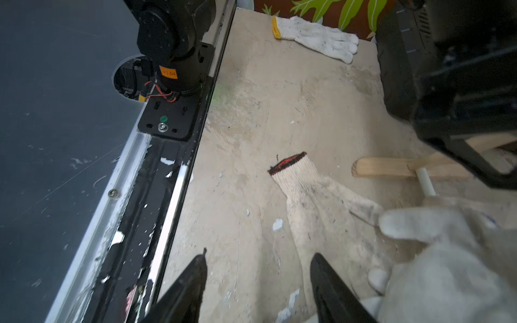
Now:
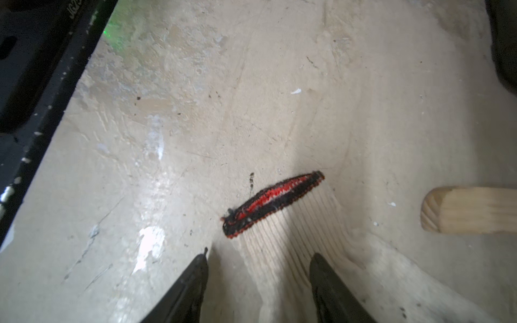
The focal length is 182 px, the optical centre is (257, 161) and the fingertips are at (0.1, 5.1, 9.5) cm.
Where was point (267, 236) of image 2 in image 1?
[286, 174]
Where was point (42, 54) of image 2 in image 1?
[194, 112]
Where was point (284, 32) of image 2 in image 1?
[284, 97]
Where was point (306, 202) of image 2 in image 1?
[300, 162]
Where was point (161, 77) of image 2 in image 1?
[236, 119]
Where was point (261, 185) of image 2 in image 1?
[281, 159]
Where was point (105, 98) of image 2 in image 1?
[216, 128]
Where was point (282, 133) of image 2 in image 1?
[288, 139]
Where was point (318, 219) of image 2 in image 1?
[305, 169]
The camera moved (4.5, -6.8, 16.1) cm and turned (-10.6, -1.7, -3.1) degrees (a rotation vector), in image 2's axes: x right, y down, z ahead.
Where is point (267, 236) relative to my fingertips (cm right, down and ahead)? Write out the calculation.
Same point in image 1: (286, 174)
Lens distortion: small
Without the rotation = (286, 174) rotated by (10.6, 1.7, 3.1) degrees = (292, 142)
Shift in y = 142 − 236 = -94 px
Pixels from centre = 142 − 161 = -19 px
Depth = (focal length × move down − pixels from centre × move ahead) ÷ shift = (182 × (-6.8) − (-19) × 16.1) ÷ (-94) = (-1237.6 − (-305.9)) ÷ (-94) = -931.7 ÷ (-94) = 9.9 cm
Right of the camera ≈ 0.6 cm
Down from the camera ≈ 3.8 cm
Offset = (right, down, depth) − fingertips = (0.6, 3.8, 9.9) − (0.1, 5.1, 9.5) = (0.5, -1.3, 0.4) cm
Would closing now pinch that exact spot? maybe
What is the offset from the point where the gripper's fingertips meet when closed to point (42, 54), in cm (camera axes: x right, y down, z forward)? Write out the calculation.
Same point in image 1: (194, 112)
Lens distortion: small
Without the rotation = (194, 112) rotated by (10.6, 1.7, 3.1) degrees = (200, 71)
Shift in x = 200 − 42 = 158 px
Pixels from centre = 200 − 257 = -57 px
Depth = (focal length × move right − pixels from centre × move ahead) ÷ shift = (182 × 4.5 − (-57) × 16.1) ÷ 158 = (819 − (-917.7)) ÷ 158 = 1736.7 ÷ 158 = 11.0 cm
Right of the camera ≈ -13.1 cm
Down from the camera ≈ -6.0 cm
Offset = (right, down, depth) − fingertips = (-13.1, -6.0, 11.0) − (0.1, 5.1, 9.5) = (-13.2, -11.1, 1.5) cm
Would closing now pinch that exact spot? no
